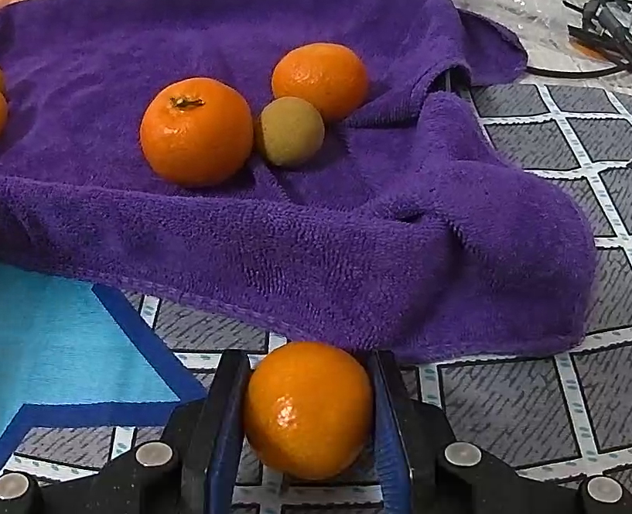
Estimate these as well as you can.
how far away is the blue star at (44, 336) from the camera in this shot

~14.1 centimeters

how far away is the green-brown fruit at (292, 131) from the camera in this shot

~16.8 centimeters

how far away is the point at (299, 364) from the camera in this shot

~10.3 centimeters

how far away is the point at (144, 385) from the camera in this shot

~13.0 centimeters

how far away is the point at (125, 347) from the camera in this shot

~13.8 centimeters

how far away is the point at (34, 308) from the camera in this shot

~14.7 centimeters

